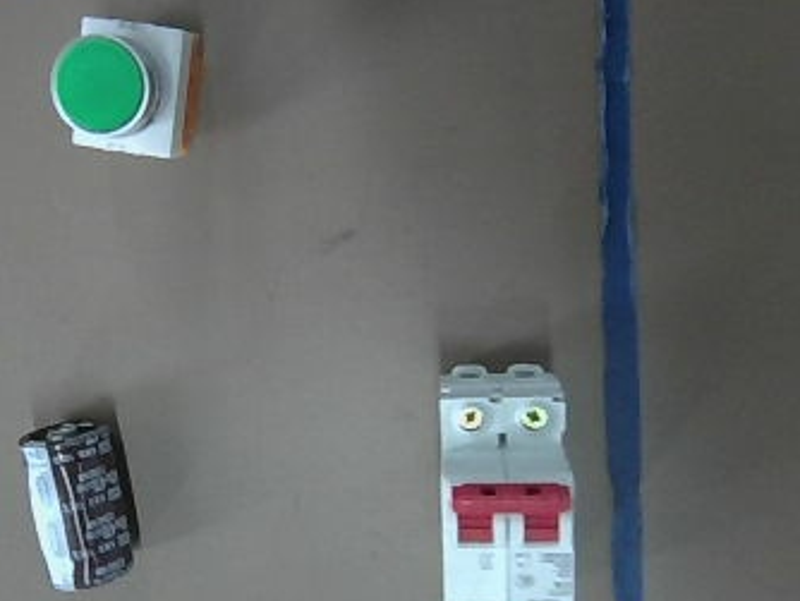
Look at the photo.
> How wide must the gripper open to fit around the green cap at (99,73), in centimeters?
2.6 cm
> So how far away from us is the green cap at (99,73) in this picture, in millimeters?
294 mm
